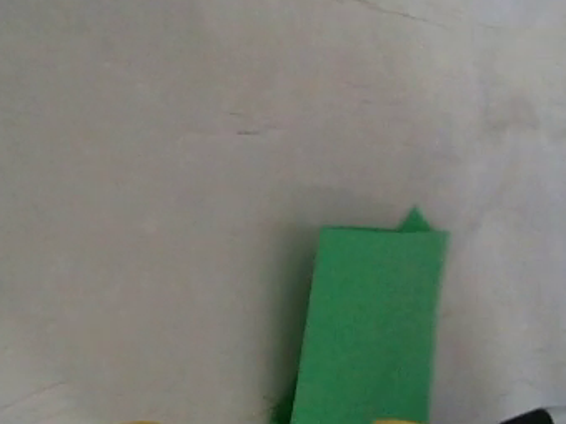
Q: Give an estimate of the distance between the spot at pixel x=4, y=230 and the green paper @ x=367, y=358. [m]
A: About 0.121 m.
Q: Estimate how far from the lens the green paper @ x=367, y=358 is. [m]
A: Maybe 0.207 m.
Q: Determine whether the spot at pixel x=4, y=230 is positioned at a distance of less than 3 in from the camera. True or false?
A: False.
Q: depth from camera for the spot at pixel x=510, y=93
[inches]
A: Maybe 11.4 in.
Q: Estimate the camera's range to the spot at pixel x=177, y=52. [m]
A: That's 0.160 m.
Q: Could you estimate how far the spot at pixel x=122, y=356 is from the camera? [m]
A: Its depth is about 0.154 m.
